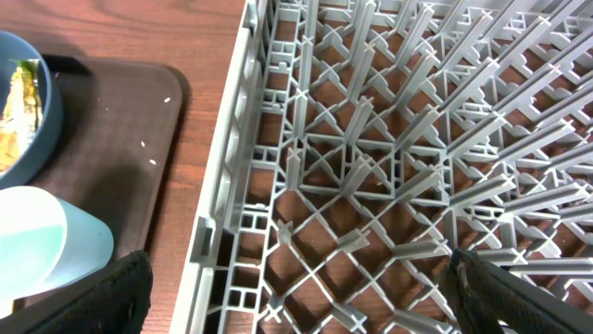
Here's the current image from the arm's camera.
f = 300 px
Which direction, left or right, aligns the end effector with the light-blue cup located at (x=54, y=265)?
Left
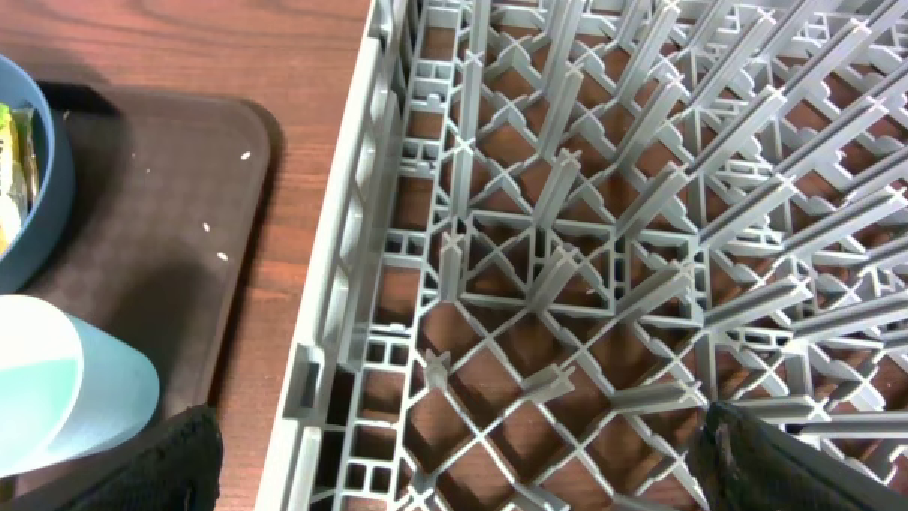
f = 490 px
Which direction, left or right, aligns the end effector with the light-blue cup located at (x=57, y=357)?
Left
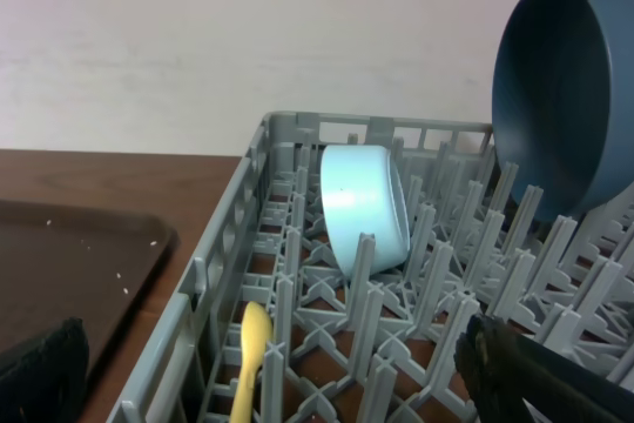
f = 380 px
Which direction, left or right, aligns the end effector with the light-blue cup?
Right
